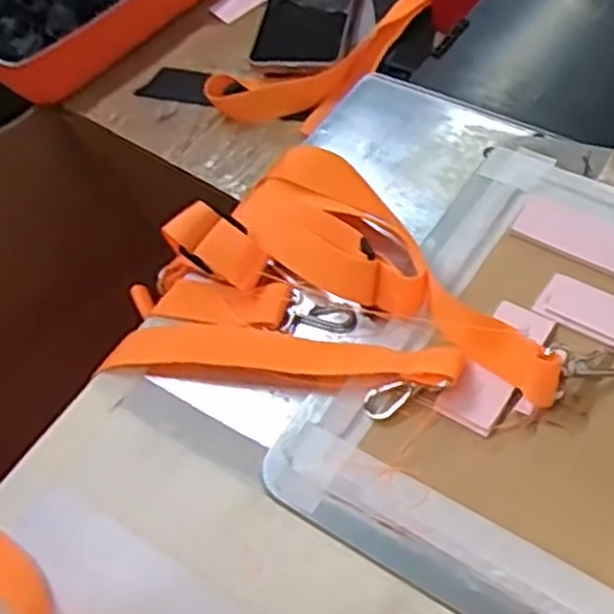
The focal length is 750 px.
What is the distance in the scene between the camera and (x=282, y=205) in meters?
0.434

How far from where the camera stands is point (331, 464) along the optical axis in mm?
356

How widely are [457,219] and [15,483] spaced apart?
26.2 centimetres

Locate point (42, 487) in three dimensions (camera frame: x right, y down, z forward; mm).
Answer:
(-124, 88, 393)

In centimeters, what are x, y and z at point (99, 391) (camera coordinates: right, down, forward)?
(-10.2, 4.5, 41.3)

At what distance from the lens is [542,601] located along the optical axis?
0.962 ft

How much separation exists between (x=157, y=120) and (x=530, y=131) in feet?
1.134

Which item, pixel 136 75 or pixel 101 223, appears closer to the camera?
pixel 136 75

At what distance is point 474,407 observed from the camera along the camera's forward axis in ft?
1.143

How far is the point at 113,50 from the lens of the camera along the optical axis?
0.718 m

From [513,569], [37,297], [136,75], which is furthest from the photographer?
[37,297]

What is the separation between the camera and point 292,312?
407 millimetres

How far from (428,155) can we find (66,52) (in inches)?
14.90

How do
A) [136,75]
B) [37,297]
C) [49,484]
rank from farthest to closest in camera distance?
[37,297], [136,75], [49,484]

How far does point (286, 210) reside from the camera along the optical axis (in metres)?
0.429

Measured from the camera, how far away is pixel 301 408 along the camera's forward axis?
0.378 meters

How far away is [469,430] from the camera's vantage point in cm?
34.5

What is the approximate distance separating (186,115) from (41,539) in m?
0.398

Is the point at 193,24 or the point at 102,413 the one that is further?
the point at 193,24

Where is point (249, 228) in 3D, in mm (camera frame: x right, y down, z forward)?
(-28, -42, 423)

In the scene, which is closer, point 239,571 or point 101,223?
point 239,571

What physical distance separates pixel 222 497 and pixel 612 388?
191 mm

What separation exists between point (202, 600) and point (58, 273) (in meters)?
0.537
